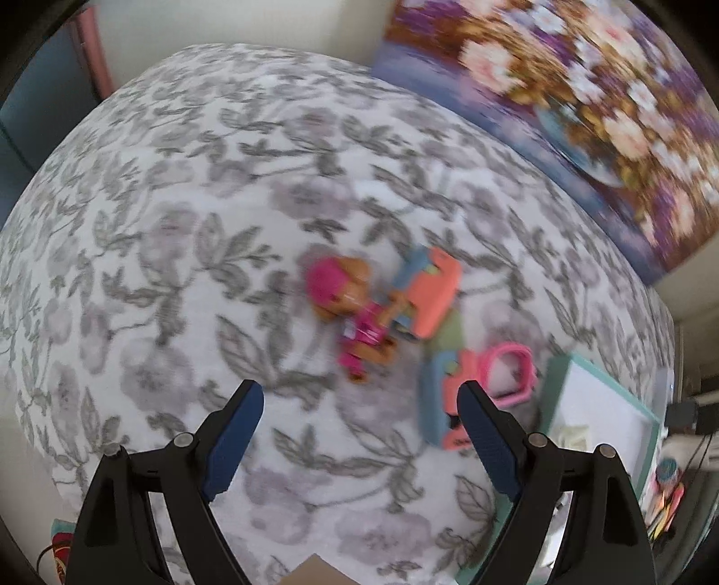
<question>Which is farther out, the pink watch located at x=510, y=374 or the point at x=453, y=182?</question>
<answer>The point at x=453, y=182</answer>
<question>How far is the point at x=484, y=289 from where the picture was taken? Measure in centimeters. Roughly is fine.</question>
<answer>22 centimeters</answer>
<question>what depth is the point at x=249, y=115 at
Measure in centimeters. Roughly is fine.</question>
<answer>25 centimeters</answer>
<question>What's the distance to the point at x=442, y=175 from the camera position? Measure in centimeters. Roughly is fine.</question>
<answer>25 centimeters</answer>
<question>Estimate the distance between the camera and the point at x=525, y=280. Measure in centimeters. Roughly is fine.</question>
<answer>23 centimeters</answer>
<question>What's the distance to the point at x=311, y=517 from the camera position? Measure in centimeters. Roughly is fine.</question>
<answer>15 centimeters</answer>
